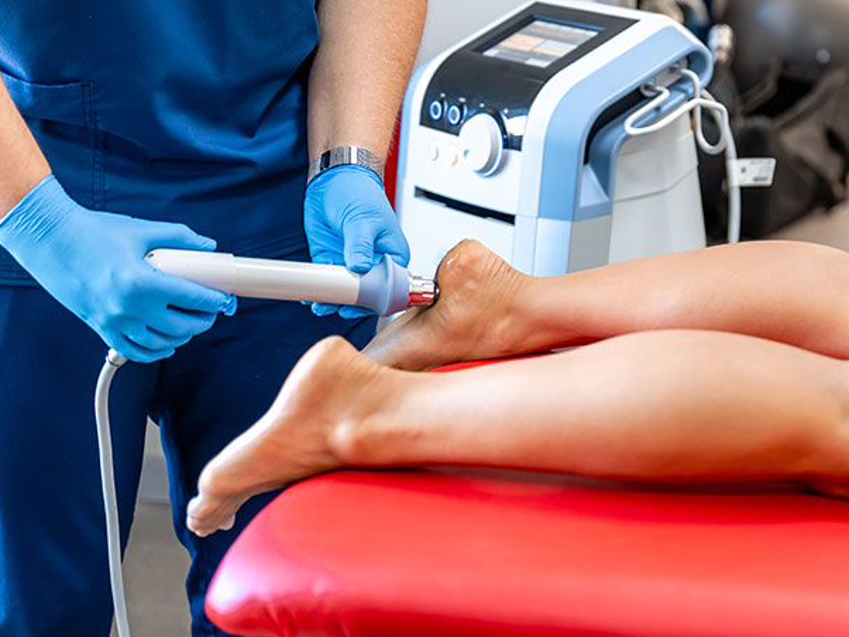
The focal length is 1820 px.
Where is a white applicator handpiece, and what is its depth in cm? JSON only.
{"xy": [301, 279], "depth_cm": 133.5}
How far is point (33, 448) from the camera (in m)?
1.399
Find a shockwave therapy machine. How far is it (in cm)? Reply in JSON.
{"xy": [560, 141], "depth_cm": 167.3}
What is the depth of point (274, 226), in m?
1.488
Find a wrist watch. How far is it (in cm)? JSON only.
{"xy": [347, 159], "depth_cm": 147.1}
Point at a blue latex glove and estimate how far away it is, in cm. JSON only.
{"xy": [110, 271], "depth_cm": 128.7}
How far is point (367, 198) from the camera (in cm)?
144.1
